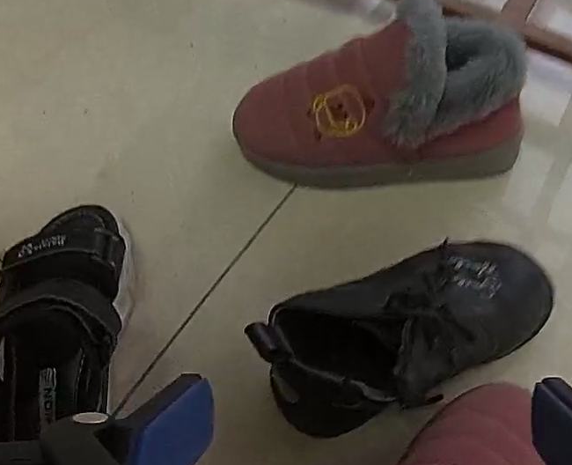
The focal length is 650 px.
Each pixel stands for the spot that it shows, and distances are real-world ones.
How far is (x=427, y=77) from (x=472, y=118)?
40mm

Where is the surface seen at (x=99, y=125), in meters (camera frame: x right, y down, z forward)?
(-0.145, -0.081, 0.489)

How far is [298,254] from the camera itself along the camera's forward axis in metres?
0.410

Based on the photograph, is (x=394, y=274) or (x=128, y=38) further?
(x=128, y=38)

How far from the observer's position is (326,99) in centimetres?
40.4

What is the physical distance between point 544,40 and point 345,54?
154mm

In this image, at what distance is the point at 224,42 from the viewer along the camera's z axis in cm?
53.1

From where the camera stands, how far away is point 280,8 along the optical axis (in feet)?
1.813

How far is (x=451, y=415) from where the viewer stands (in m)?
0.306

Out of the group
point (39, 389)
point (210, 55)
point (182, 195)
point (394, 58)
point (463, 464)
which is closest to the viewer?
point (463, 464)

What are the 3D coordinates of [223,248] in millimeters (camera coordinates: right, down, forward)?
(-40, 10, 417)

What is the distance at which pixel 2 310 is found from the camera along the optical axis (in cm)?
31.4

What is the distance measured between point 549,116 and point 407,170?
0.133 metres

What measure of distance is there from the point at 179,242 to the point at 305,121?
0.111m

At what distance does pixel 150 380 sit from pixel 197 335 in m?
0.039

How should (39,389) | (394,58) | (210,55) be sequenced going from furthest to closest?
(210,55)
(394,58)
(39,389)

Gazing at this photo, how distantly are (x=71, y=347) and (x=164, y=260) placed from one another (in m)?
0.101

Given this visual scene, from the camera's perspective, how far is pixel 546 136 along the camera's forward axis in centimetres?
44.9

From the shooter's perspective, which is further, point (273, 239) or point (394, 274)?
point (273, 239)

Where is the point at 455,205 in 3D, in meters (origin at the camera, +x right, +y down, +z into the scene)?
(0.110, -0.018, 0.420)

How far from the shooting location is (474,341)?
0.325 m

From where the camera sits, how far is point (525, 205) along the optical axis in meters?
0.416

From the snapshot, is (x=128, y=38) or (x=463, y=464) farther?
(x=128, y=38)
